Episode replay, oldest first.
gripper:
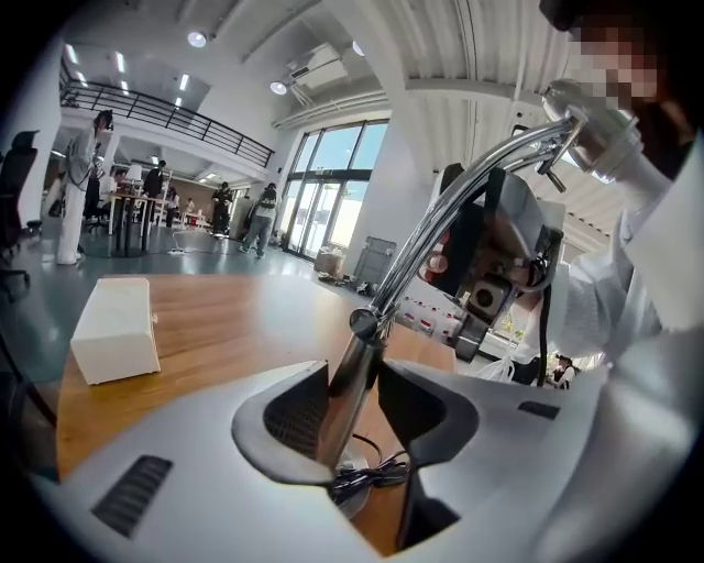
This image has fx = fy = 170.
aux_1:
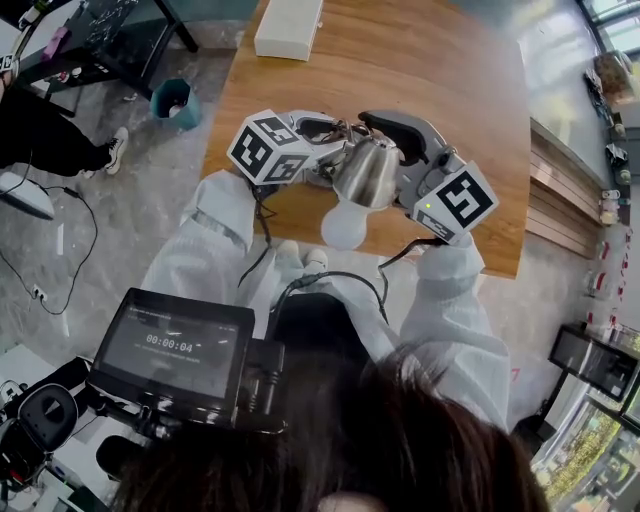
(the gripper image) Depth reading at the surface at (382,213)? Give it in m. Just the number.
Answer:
3.41
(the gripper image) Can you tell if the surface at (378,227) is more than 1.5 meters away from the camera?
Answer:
yes
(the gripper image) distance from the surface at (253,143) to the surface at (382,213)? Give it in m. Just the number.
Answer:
5.69
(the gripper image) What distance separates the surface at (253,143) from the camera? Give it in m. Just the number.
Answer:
4.51
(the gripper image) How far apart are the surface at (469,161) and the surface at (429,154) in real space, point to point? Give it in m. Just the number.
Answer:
0.65
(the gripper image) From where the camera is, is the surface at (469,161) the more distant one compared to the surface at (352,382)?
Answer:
yes
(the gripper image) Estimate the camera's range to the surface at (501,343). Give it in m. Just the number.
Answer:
2.41
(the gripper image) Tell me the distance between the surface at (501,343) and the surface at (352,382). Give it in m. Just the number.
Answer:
3.82
